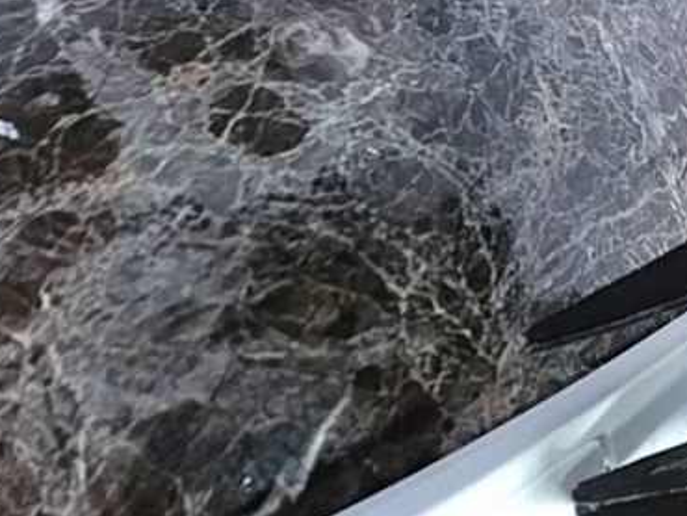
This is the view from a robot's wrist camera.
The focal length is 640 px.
<question>In terms of depth, which comes first from the camera: the point at (151, 479) or the point at (403, 464)?</question>
<answer>The point at (151, 479).</answer>
<question>What's the camera's distance to the point at (156, 216) (cm)?</question>
<answer>Approx. 10.7cm.</answer>
<question>In the actual world, the point at (660, 362) is how far from the point at (333, 468) (cm)?</question>
<answer>Approx. 7.7cm.</answer>
